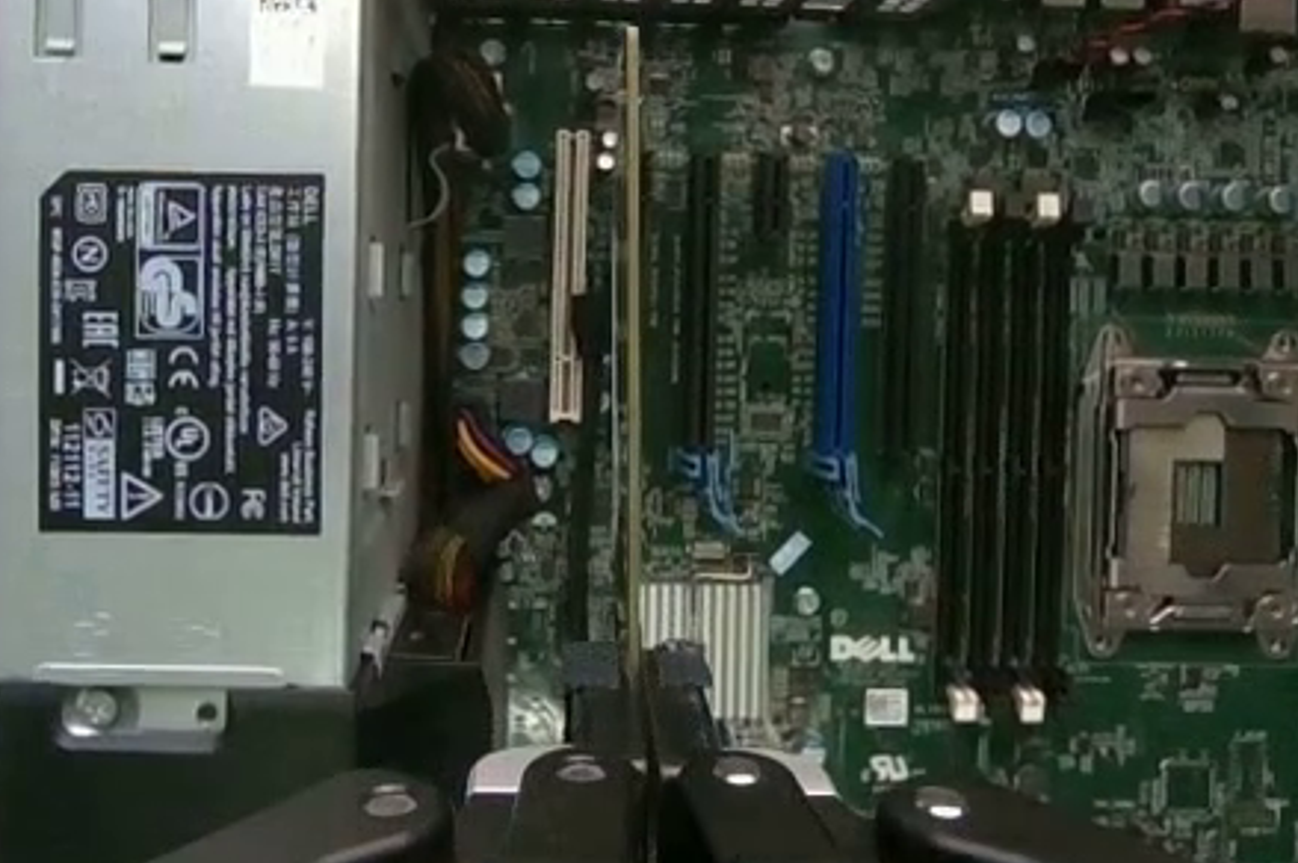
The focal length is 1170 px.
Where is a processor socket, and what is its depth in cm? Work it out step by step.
Pixel: (1198, 450)
Endpoints: (1194, 362), (1194, 630)
Span in pixels = 630 − 362 = 268 px
Actual span ≈ 8.4 cm
Depth = focal length × actual span / span in pixels = 1170 × 8.4 / 268 = 36.7 cm
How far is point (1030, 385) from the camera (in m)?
0.359
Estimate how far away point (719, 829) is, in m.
0.097
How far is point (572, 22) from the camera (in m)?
0.358
